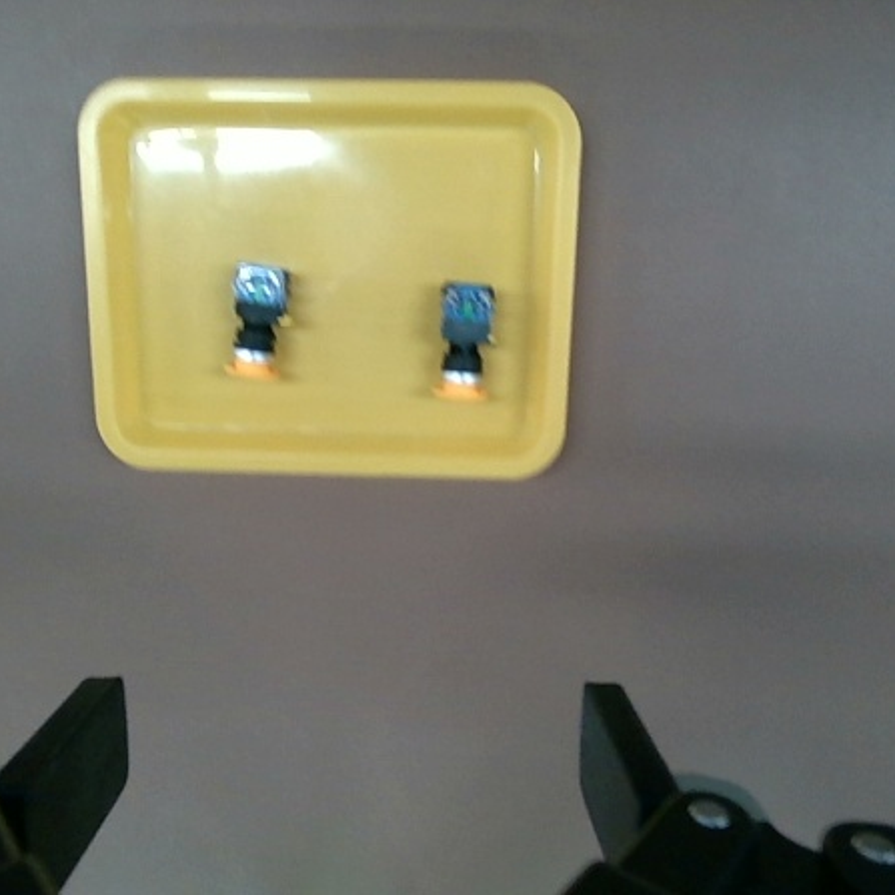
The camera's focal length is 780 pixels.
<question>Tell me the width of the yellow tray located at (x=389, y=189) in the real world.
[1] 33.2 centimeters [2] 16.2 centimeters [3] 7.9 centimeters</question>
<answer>1</answer>
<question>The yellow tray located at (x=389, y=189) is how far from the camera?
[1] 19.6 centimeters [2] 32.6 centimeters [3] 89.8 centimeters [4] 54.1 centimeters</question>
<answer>4</answer>
